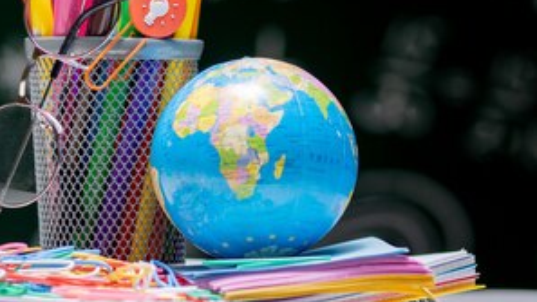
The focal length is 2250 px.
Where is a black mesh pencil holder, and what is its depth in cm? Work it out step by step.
Location: (107, 147)
Endpoints: (96, 248), (122, 38)
Size in the image = √((122 − 96)² + (248 − 38)²) = 212 px
Real size ≈ 9.8 cm
Distance = focal length × real size ÷ size in the image = 2250 × 9.8 ÷ 212 = 104.0 cm
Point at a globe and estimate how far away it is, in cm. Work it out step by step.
Location: (254, 160)
Endpoints: (150, 160), (357, 158)
Size in the image = √((357 − 150)² + (160 − 158)²) = 207 px
Real size ≈ 8.9 cm
Distance = focal length × real size ÷ size in the image = 2250 × 8.9 ÷ 207 = 96.7 cm
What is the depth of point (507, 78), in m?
1.294
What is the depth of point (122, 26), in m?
1.038
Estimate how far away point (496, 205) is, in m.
1.291
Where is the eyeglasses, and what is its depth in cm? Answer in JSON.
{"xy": [33, 120], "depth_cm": 105.3}
